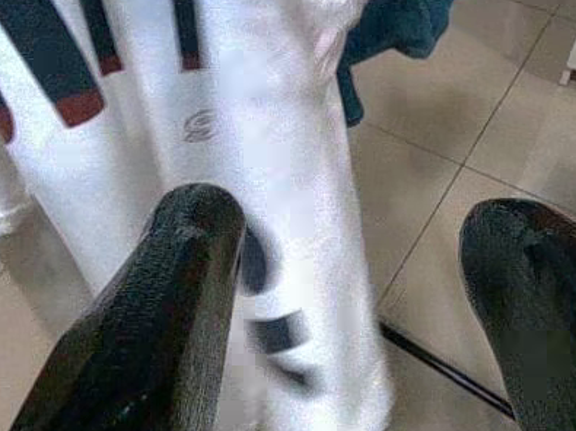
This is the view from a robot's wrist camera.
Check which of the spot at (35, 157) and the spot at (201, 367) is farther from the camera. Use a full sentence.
Of the spot at (35, 157) and the spot at (201, 367), the more remote from the camera is the spot at (35, 157).

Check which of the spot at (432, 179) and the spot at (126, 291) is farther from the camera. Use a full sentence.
Of the spot at (432, 179) and the spot at (126, 291), the more remote from the camera is the spot at (432, 179).

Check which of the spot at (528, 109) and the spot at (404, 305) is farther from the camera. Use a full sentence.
Of the spot at (528, 109) and the spot at (404, 305), the more remote from the camera is the spot at (528, 109).

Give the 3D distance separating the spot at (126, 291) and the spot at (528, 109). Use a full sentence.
In the real scene, the spot at (126, 291) and the spot at (528, 109) are separated by 103.8 centimeters, point to point.

